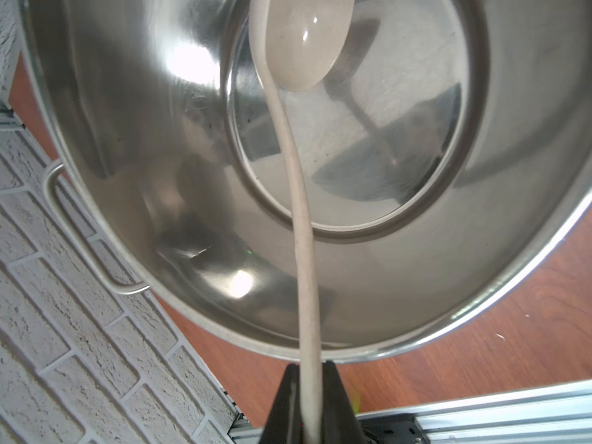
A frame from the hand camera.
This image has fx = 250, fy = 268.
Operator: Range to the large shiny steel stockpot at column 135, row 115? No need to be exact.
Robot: 8 in
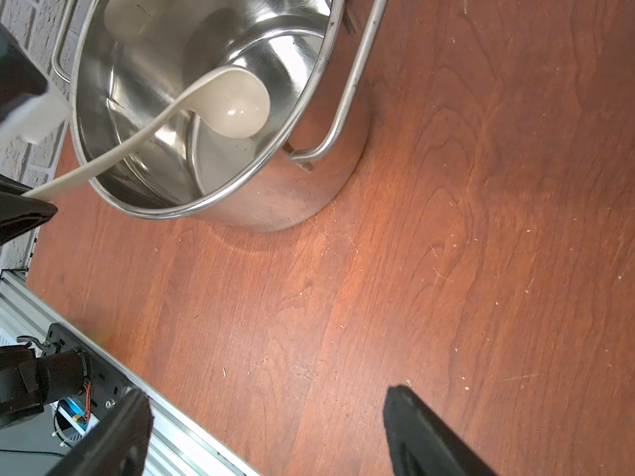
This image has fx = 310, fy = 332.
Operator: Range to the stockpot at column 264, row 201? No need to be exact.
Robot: 10 in
